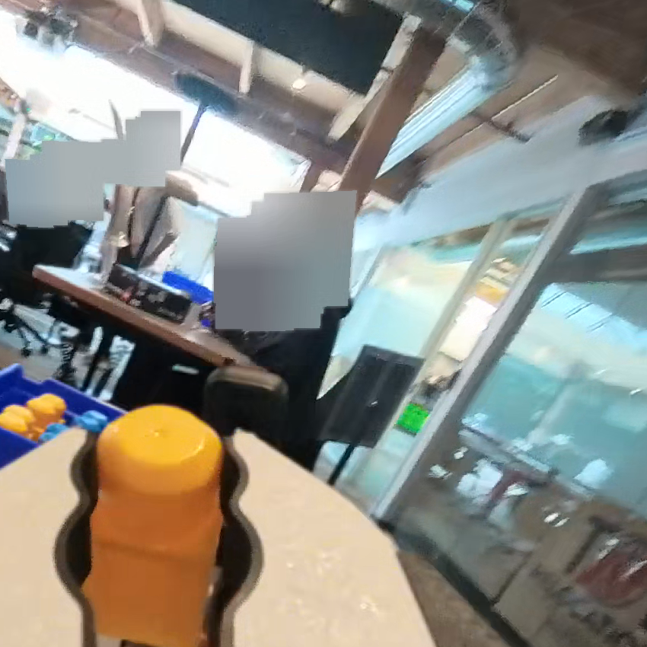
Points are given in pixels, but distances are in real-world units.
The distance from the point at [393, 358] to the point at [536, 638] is 2.03 m.
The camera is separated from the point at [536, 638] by 3.06 m.
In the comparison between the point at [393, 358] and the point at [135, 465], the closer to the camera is the point at [135, 465].
